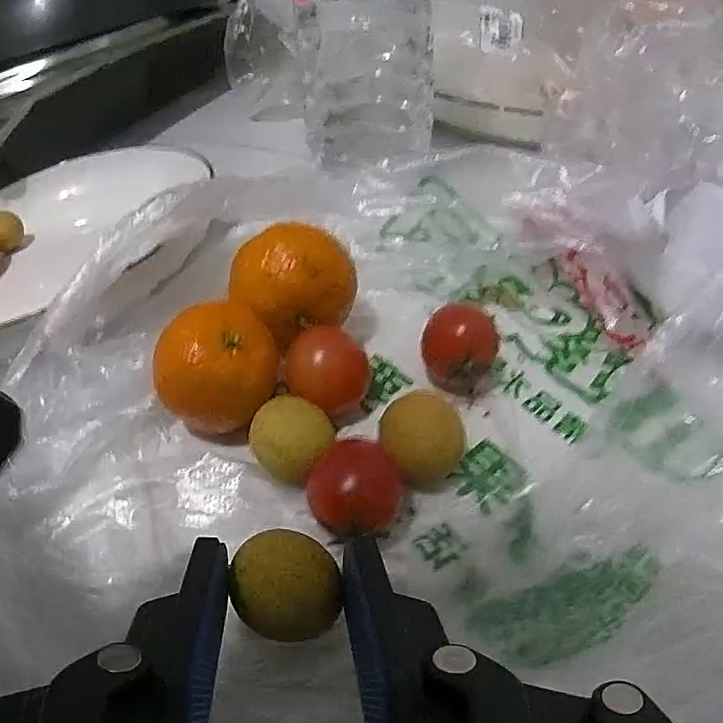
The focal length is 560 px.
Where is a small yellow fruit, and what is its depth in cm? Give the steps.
Position in the image: (293, 432)
Edges: (265, 467), (312, 404)
Size in the image = sqrt((312 - 265)^2 + (467 - 404)^2) = 79 px
True size ≈ 2.2 cm
Depth = focal length * true size / size in the image = 560 * 2.2 / 79 = 15.6 cm
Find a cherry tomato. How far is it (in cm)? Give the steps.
Position in the image: (354, 486)
Edges: (321, 456), (391, 525)
Size in the image = sqrt((391 - 321)^2 + (525 - 456)^2) = 98 px
True size ≈ 2.5 cm
Depth = focal length * true size / size in the image = 560 * 2.5 / 98 = 14.3 cm
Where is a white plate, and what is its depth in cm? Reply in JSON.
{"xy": [65, 203], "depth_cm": 30.8}
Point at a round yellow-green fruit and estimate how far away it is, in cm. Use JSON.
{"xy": [283, 572], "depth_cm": 11.2}
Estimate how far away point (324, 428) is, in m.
0.156
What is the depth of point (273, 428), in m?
0.157
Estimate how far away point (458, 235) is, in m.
0.219
